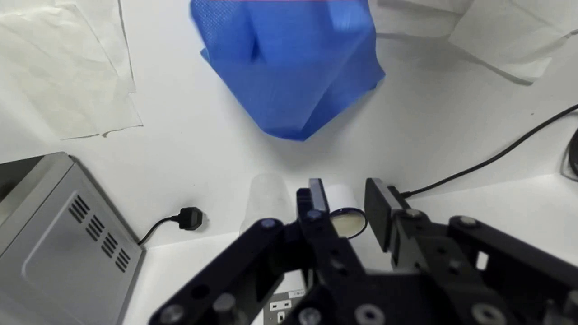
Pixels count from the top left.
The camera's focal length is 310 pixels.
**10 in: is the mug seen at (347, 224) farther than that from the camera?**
yep

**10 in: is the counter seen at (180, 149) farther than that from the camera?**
yep

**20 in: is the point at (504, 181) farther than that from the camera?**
yep

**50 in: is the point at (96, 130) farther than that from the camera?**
nope

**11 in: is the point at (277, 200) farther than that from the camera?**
yep

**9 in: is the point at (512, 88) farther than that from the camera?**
yep

